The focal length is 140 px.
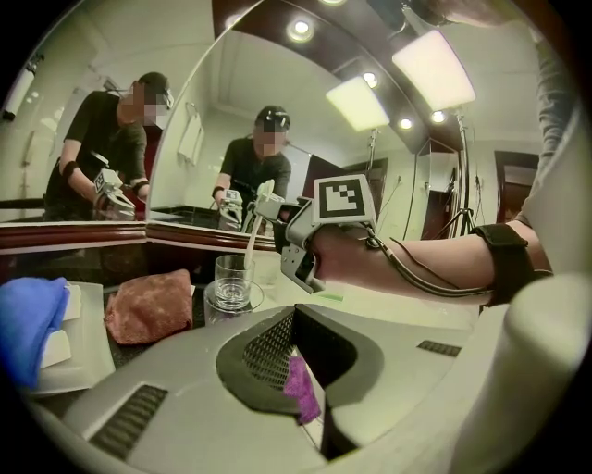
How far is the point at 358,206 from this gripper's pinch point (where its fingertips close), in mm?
113

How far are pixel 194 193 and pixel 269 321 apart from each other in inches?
68.48

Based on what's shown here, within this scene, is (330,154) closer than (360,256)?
No

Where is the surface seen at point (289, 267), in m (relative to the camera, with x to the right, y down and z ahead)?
(-0.005, 0.042, 0.185)

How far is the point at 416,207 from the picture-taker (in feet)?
3.709

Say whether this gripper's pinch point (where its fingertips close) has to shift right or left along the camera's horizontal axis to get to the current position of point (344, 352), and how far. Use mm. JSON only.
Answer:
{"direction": "right", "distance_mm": 18}

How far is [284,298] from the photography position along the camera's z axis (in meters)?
0.308

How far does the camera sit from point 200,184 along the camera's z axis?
52.87 inches

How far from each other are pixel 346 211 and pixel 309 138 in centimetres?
209.7

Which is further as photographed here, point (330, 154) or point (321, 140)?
point (330, 154)

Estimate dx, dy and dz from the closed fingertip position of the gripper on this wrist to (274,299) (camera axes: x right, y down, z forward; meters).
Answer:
(-0.052, 0.097, 0.201)

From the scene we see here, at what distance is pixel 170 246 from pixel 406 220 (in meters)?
1.750

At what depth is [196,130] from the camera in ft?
2.806

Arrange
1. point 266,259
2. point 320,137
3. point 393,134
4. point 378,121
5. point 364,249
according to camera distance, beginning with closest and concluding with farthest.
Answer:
point 364,249
point 266,259
point 378,121
point 393,134
point 320,137

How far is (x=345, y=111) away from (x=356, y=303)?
1.183 m

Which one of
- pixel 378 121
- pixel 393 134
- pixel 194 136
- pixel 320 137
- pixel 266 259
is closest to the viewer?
pixel 266 259

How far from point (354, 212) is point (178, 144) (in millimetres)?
1264

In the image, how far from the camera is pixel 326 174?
194.0 centimetres

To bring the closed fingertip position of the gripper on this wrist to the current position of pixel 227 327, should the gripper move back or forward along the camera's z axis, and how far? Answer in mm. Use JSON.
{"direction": "back", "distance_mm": 42}

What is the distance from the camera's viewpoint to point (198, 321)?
18.3cm

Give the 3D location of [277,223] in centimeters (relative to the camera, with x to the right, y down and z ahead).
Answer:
(-2.2, -1.9, 21.0)

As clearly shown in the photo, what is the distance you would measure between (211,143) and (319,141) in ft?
4.681

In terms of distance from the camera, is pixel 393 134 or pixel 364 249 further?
pixel 393 134

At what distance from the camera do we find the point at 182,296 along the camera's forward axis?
18.2cm

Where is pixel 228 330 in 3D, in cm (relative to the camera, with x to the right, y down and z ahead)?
(-3.6, 5.3, 6.4)

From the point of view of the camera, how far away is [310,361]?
8.0 centimetres

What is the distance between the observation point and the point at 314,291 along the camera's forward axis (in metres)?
0.182
